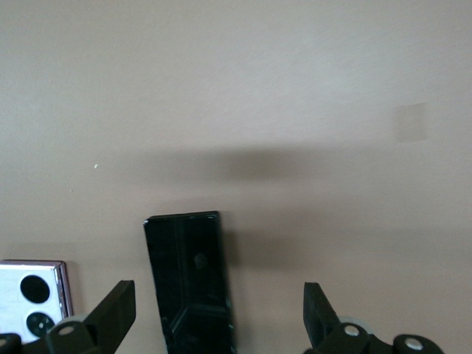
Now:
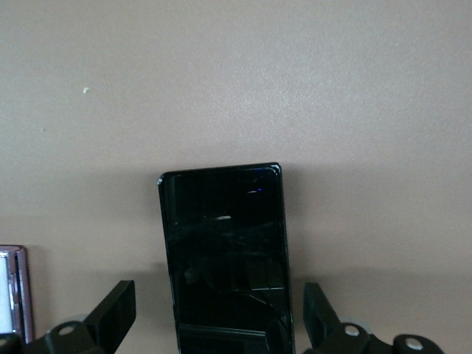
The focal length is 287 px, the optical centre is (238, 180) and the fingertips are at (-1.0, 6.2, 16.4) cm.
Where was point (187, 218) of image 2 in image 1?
[161, 247]
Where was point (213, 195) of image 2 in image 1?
[177, 232]
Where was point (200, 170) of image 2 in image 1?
[168, 216]
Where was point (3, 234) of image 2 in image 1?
[50, 254]
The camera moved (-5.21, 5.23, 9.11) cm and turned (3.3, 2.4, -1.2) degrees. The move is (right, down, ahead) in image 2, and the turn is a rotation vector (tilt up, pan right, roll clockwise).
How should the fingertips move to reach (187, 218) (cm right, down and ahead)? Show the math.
Same point in image 1: (161, 247)
Lens distortion: small
Without the rotation = (161, 247) rotated by (-3.3, -2.4, 1.2) degrees = (145, 264)
Parallax in y = 264 - 218 = 46 px
Pixels from centre = 264 - 180 = 84 px
Depth = (focal length * move down - pixels from centre * move ahead) / parallax = (287 * 5.23 - 84 * 9.11) / 46 = (1501.01 - 765.24) / 46 = 735.77 / 46 = 16.0 cm
Right of the camera = (x - centre x) * depth / focal length = (187 - 238) * 16.0 / 287 = -2.8 cm
Down from the camera = (y - centre y) * depth / focal length = (218 - 180) * 16.0 / 287 = 2.1 cm
Offset = (right, down, depth) - fingertips = (-2.8, 2.1, 16.0) - (-1.0, 6.2, 16.4) = (-1.8, -4.1, -0.4) cm
Would the fingertips close on that exact spot? no
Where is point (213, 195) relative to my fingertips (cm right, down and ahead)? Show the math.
Same point in image 1: (177, 232)
Lens distortion: small
Without the rotation = (177, 232) rotated by (-3.3, -2.4, 1.2) degrees = (162, 248)
Parallax in y = 248 - 195 = 53 px
Pixels from centre = 248 - 180 = 68 px
Depth = (focal length * move down - pixels from centre * move ahead) / parallax = (287 * 5.23 - 68 * 9.11) / 53 = (1501.01 - 619.48) / 53 = 881.53 / 53 = 16.6 cm
Right of the camera = (x - centre x) * depth / focal length = (213 - 238) * 16.6 / 287 = -1.4 cm
Down from the camera = (y - centre y) * depth / focal length = (195 - 180) * 16.6 / 287 = 0.9 cm
Offset = (right, down, depth) - fingertips = (-1.4, 0.9, 16.6) - (-1.0, 6.2, 16.4) = (-0.4, -5.3, 0.2) cm
Would the fingertips close on that exact spot? no
